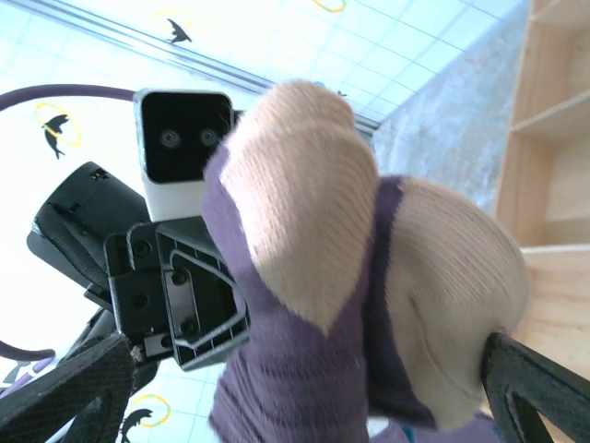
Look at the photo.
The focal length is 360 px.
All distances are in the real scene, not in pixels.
Pixel 37,48 and pixel 525,353 sit about 38.2 in from each other.
distance from pixel 520,425 to pixel 180,373 is roughly 31.4 in
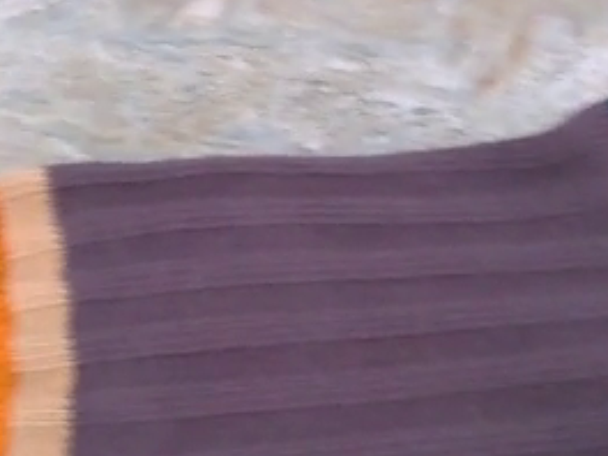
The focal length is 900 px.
Pixel 381,365 and pixel 500,3 sit about 4.2 in from each other.
distance from pixel 120,266 to pixel 12,47 is roughly 3.1 in
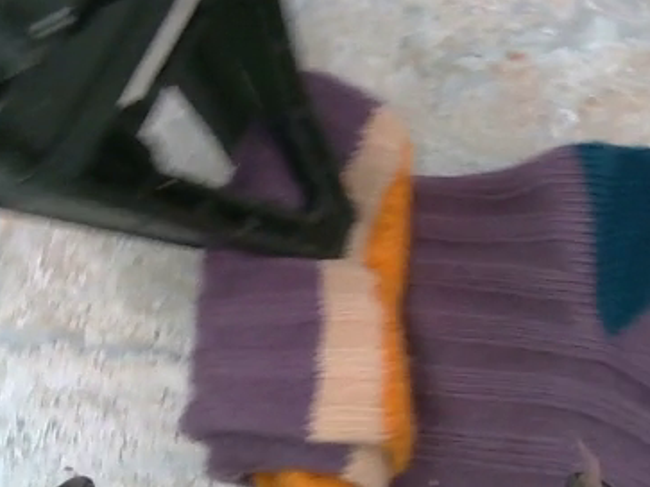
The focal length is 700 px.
Pixel 555,375 and pixel 136,273 sit about 4.2 in from each other.
distance from pixel 523,194 to pixel 131,375 is roughly 4.0 in
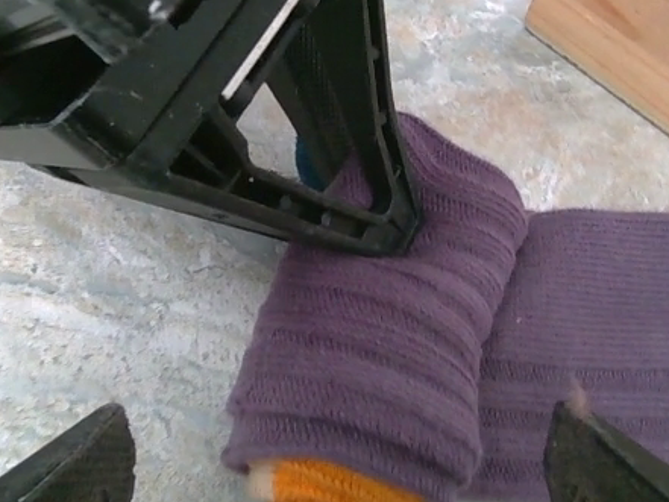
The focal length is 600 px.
Pixel 656,408 and pixel 246,11 sit about 5.6 in from each other.
distance from pixel 442,41 to pixel 542,35 is roughly 1.7 in
